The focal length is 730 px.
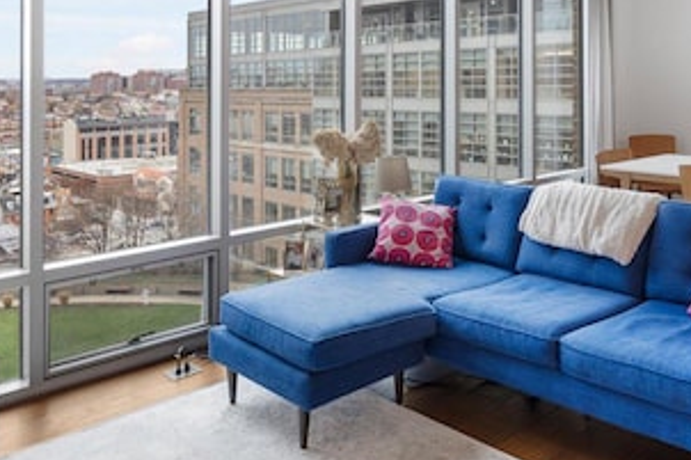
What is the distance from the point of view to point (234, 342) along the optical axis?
3.15 m

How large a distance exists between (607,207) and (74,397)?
8.35 feet

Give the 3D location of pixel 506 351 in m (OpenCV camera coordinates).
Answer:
(0.63, 0.46, 2.82)

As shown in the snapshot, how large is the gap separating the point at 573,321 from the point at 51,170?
2.49 meters

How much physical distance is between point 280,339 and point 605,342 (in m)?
1.20

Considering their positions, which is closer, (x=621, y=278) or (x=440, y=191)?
(x=621, y=278)

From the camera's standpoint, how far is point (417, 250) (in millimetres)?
3600

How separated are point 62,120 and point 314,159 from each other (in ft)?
4.64

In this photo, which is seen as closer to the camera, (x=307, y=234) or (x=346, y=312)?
(x=346, y=312)

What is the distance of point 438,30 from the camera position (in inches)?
202

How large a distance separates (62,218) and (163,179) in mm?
517

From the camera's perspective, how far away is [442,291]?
3210mm

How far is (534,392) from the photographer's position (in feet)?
9.18

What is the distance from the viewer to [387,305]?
2.99 metres

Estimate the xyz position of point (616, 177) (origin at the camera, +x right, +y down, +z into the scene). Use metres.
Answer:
(1.92, -0.37, 4.92)

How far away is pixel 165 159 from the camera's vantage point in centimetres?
398

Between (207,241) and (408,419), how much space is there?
5.24 feet

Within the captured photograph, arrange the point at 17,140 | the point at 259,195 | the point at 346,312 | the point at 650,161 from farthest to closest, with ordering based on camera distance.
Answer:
the point at 650,161 → the point at 259,195 → the point at 17,140 → the point at 346,312

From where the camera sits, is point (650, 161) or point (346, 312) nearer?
point (346, 312)

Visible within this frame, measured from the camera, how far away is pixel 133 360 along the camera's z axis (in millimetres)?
3913

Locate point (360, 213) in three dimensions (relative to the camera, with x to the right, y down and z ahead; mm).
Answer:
(99, -101, 4214)

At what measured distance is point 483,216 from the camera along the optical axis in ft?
12.1

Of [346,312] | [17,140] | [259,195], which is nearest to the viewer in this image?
[346,312]
